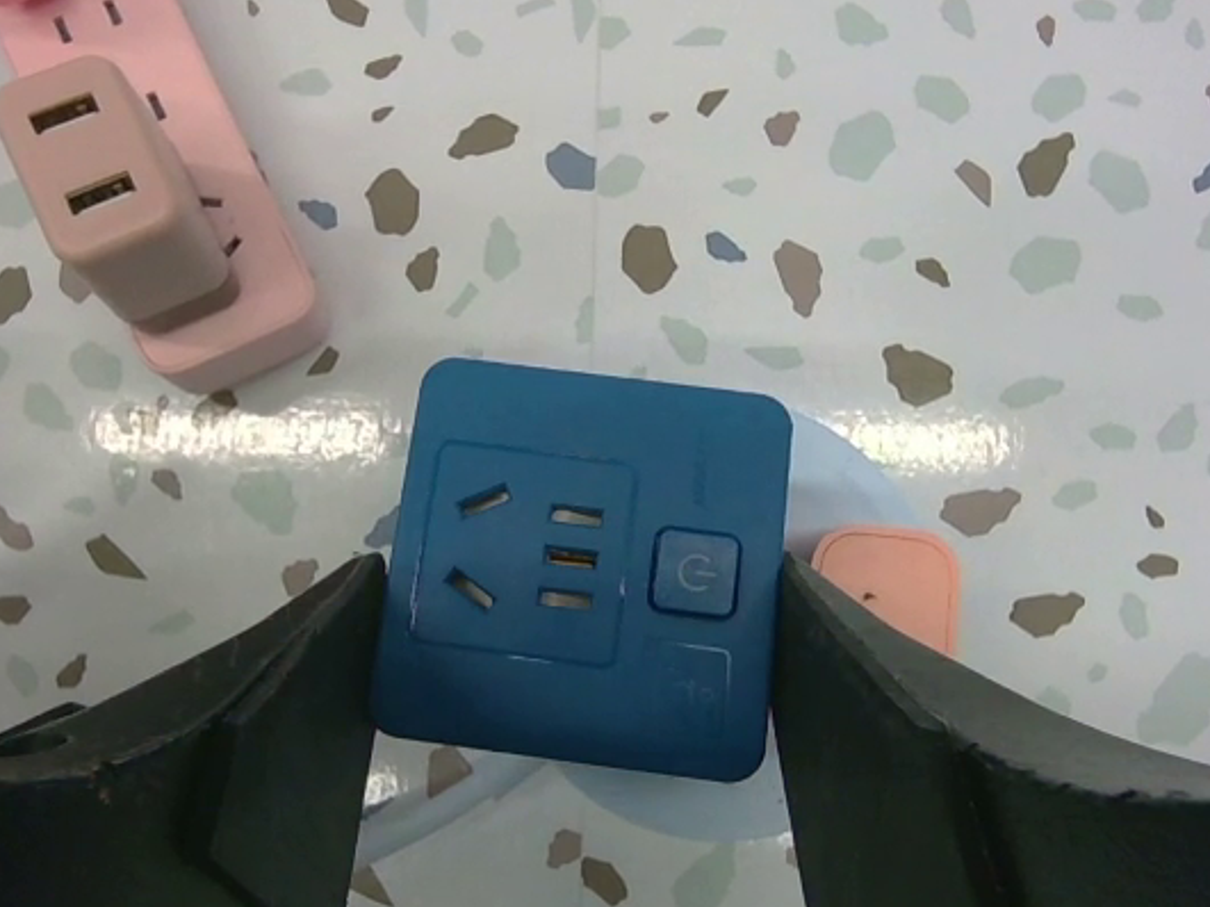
Suppose the picture is spun 180°: on which side of the pink power strip located at [112, 10] does the blue cube socket located at [582, 584] land, left or right?
Answer: Left
Suppose a caption reads 'the blue cube socket located at [582, 584] appears on the right side of the pink power strip located at [112, 10]'. Is the caption in error?
Answer: No
In a camera frame with z pointing forward, is the z-offset from the pink power strip located at [112, 10] to the blue cube socket located at [582, 584] positive or negative?
Answer: Negative
